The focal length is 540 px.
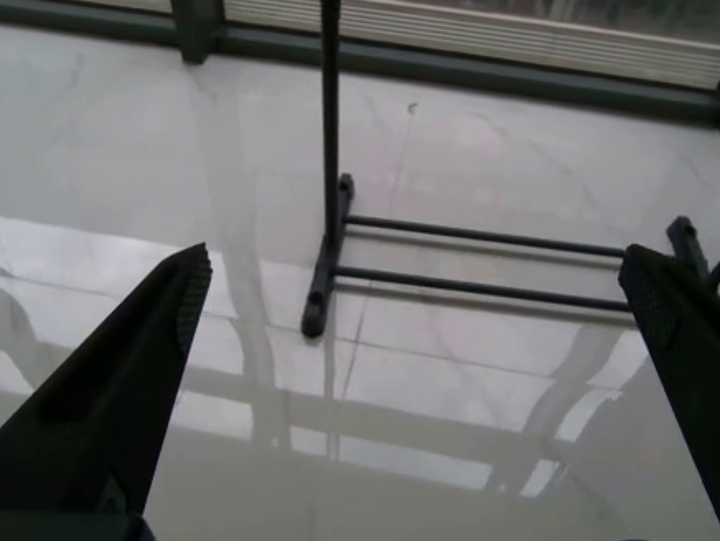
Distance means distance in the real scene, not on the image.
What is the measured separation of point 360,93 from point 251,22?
16.48 inches

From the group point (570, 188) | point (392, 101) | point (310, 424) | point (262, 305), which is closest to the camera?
point (310, 424)

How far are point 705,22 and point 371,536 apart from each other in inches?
57.81

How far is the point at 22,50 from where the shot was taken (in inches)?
58.37

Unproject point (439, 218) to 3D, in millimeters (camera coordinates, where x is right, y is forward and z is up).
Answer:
(165, 1120, 109)

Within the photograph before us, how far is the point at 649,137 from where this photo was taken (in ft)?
4.53

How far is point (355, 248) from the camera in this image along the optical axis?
3.446 ft

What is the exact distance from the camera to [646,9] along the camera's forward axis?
1.35m

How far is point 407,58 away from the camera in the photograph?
1.48m

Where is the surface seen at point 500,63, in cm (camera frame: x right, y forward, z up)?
(39.2, 149.1, 58.1)

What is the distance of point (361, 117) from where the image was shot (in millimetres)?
1359

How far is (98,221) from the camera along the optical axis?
41.27 inches

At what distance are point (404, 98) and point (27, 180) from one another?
2.999 ft

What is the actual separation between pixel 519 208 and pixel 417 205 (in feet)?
0.73

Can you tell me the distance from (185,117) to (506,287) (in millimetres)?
872

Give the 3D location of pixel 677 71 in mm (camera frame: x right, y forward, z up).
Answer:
(868, 1437, 543)

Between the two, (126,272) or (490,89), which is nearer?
(126,272)

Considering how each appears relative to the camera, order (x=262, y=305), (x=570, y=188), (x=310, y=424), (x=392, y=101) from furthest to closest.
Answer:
(x=392, y=101) > (x=570, y=188) > (x=262, y=305) > (x=310, y=424)

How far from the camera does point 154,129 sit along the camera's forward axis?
1.27 m

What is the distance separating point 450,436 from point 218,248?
0.54m

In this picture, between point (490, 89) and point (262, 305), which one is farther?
point (490, 89)

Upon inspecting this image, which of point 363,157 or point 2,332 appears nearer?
point 2,332

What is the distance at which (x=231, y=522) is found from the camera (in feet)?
2.25
